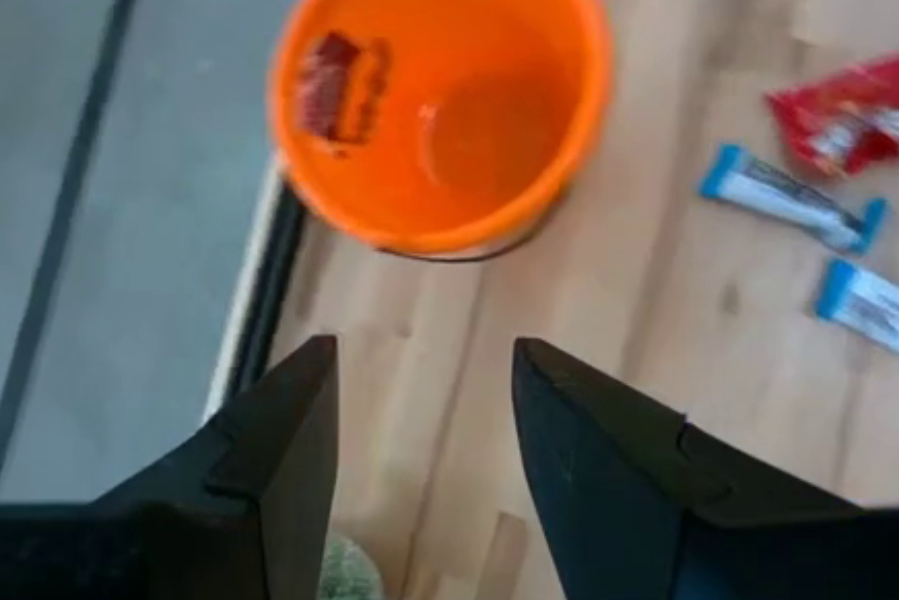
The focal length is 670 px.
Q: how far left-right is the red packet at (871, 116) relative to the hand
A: Roughly 25.5 cm to the right.
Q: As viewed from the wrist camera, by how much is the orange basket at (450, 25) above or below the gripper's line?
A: Move 4.5 cm up.
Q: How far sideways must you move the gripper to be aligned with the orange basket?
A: For the orange basket: 3.8 cm to the right.
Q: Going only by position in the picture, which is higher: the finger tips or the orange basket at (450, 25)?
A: In the picture, the orange basket at (450, 25) appears higher than the finger tips.
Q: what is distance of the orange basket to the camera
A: Its depth is about 39.8 cm.
